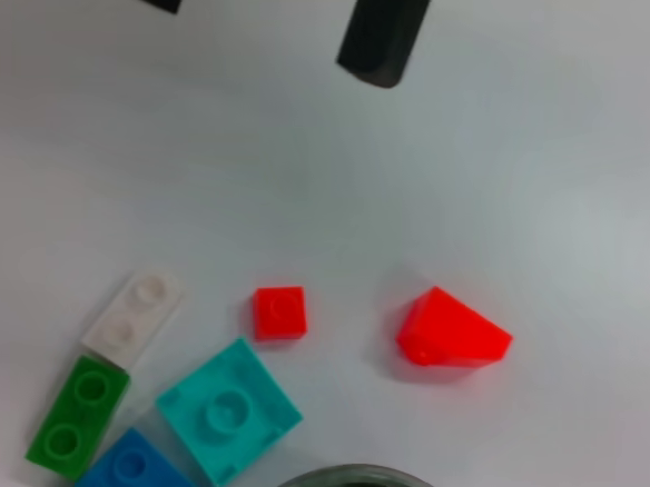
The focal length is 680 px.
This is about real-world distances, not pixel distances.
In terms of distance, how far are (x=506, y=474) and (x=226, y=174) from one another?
13.9cm

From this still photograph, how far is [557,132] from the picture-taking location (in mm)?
282

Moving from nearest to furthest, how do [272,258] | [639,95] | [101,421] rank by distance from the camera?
[101,421] → [272,258] → [639,95]

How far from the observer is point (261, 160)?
9.53 inches

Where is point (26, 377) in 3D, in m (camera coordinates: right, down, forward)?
(-0.087, 0.039, 0.198)

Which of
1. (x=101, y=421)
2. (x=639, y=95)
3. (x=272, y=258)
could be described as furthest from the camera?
(x=639, y=95)

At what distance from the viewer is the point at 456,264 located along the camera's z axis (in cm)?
24.8

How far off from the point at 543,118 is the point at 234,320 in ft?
0.510

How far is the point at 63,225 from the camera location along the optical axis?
0.216 meters

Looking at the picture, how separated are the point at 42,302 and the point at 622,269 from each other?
0.689 feet

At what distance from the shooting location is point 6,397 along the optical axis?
0.195 meters

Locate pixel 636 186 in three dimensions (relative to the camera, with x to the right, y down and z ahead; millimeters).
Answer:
(128, -24, 282)

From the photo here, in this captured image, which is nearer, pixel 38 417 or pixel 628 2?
pixel 38 417

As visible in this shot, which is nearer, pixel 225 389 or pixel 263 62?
pixel 225 389

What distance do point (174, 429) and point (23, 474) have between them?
0.042 meters

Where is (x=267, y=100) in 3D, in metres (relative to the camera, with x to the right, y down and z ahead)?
(-0.021, -0.053, 0.251)

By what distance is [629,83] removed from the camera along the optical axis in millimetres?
301

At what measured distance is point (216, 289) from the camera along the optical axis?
0.728 ft

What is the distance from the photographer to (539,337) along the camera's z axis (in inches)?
9.72

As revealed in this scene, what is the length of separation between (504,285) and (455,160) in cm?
5.2

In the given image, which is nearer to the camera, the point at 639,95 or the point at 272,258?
the point at 272,258

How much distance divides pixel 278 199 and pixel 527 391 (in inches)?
4.34

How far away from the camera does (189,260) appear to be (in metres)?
0.223
